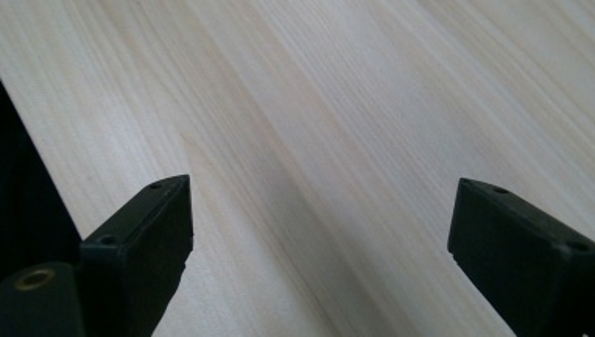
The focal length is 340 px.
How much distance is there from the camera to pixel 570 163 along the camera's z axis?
0.16 m

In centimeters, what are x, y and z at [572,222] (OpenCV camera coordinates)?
(12.3, 2.4, 15.4)

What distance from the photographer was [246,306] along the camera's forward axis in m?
0.15

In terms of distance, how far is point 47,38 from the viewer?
0.604 feet

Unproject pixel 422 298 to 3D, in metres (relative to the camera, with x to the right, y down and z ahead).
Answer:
(0.055, 0.057, 0.150)

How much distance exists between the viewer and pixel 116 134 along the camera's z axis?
0.17m

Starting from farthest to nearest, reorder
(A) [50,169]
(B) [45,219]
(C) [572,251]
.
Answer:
(B) [45,219] → (A) [50,169] → (C) [572,251]

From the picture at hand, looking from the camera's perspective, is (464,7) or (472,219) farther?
(464,7)

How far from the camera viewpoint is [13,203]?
0.26 m

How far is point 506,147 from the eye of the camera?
16.1 cm

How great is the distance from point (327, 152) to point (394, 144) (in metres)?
0.03

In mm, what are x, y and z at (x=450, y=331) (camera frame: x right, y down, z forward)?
(66, 70, 147)

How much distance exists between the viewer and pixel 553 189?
0.16m

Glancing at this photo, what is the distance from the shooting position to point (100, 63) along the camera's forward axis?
7.05 inches

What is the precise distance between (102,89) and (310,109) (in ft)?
0.36

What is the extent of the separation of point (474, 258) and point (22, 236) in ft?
1.01

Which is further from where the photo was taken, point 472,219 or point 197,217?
point 197,217

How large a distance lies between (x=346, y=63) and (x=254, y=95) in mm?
49

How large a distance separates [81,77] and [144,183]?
7.1 cm

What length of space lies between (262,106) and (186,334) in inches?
4.43

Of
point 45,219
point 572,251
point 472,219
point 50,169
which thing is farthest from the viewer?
point 45,219

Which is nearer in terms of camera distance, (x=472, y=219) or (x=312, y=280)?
(x=472, y=219)

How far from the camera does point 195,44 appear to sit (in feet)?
0.58
